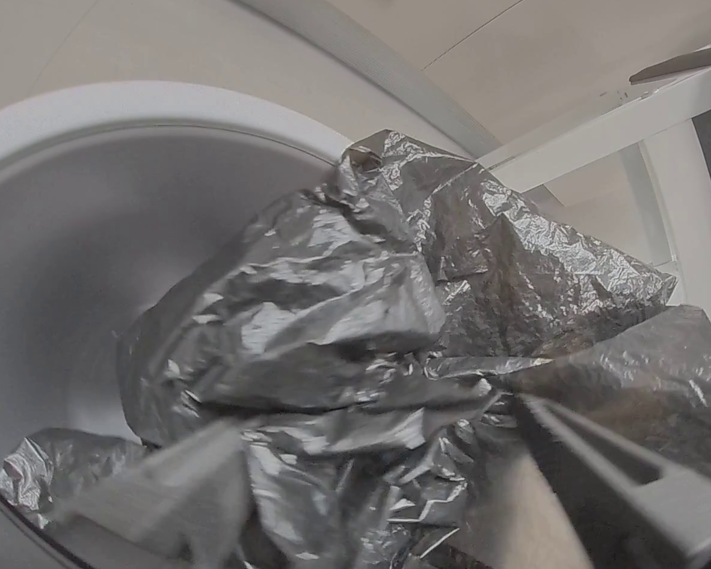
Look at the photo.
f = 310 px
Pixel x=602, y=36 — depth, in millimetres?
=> 311mm from the camera.
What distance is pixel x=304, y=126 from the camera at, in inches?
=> That's 3.6in.
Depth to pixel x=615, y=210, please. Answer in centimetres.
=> Approximately 76.7cm.
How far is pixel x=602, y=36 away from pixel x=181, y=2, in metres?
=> roughly 0.665m
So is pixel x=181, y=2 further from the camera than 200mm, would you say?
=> yep
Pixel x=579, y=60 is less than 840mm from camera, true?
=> yep
